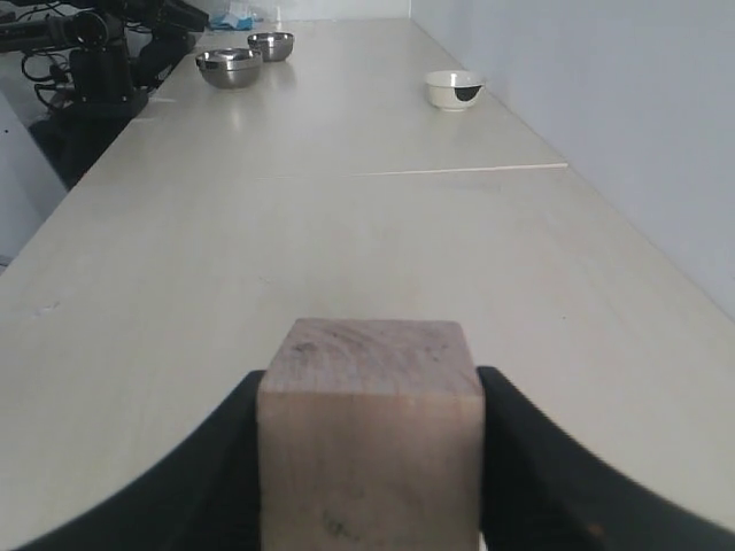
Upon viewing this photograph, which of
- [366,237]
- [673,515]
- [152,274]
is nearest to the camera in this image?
[673,515]

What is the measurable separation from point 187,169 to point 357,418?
2.664 ft

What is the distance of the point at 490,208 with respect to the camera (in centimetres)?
72.8

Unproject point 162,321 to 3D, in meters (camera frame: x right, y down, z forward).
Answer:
(-0.188, 0.063, 0.527)

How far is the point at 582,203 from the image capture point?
2.418 ft

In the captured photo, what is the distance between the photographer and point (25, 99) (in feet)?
4.163

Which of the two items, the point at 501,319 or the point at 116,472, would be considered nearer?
the point at 116,472

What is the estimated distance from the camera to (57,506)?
0.364m

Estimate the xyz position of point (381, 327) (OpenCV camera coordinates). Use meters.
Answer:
(0.004, 0.017, 0.129)

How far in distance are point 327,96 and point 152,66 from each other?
0.677 metres

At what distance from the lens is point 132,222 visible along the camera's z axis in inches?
27.69

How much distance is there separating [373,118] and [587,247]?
533 mm

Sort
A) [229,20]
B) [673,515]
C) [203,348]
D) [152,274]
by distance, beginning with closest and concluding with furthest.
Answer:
1. [673,515]
2. [203,348]
3. [152,274]
4. [229,20]

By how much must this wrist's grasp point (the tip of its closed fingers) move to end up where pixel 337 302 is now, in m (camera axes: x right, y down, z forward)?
(-0.030, 0.014, 0.432)

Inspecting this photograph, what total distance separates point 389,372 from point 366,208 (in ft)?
2.068

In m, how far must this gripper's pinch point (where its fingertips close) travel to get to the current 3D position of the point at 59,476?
0.355

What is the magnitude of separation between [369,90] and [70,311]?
0.850 m

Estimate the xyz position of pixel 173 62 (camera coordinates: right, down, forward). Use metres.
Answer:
(-0.542, -0.542, 1.613)

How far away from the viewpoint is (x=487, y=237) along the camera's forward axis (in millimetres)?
661

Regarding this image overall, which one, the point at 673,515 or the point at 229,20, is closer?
the point at 673,515

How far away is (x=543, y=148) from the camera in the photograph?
0.908m

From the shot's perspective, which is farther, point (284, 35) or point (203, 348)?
point (284, 35)

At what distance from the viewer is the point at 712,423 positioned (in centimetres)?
42.0

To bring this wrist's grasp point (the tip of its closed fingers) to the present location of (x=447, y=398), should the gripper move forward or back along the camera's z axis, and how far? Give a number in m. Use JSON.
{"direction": "back", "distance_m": 0.024}

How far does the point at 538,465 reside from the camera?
78mm

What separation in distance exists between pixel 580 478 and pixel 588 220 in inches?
26.44

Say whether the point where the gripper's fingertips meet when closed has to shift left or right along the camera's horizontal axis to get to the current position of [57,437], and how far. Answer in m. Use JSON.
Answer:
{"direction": "left", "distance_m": 0.224}
